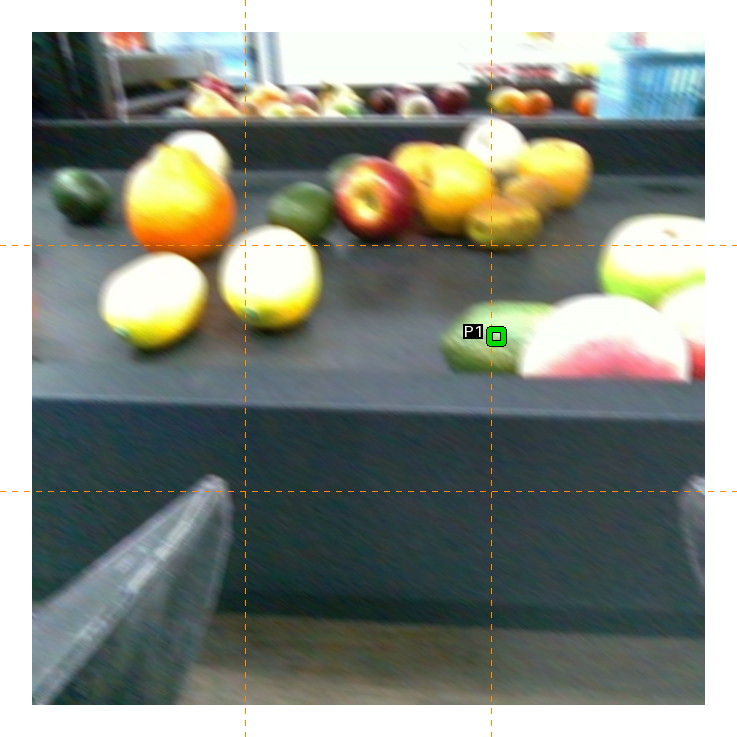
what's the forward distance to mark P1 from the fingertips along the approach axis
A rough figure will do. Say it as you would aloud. Eight inches.
